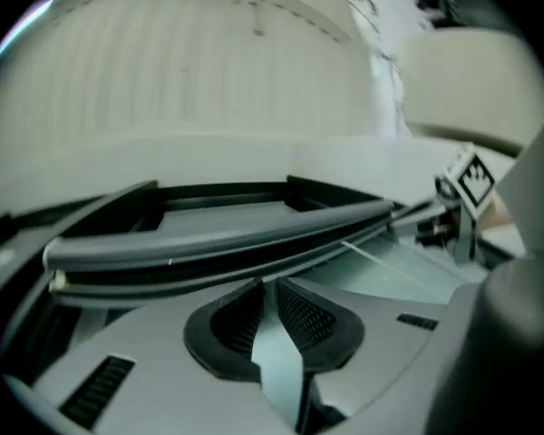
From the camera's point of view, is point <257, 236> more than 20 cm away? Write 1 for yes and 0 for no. 0
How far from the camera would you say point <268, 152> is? 88.5 cm
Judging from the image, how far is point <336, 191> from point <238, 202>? 57.3 cm
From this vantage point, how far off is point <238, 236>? 15.8 cm
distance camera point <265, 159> 89.1 cm
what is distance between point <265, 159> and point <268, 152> 5.8 cm
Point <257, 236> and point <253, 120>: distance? 125.8 cm
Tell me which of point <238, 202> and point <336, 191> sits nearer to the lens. Point <336, 191>
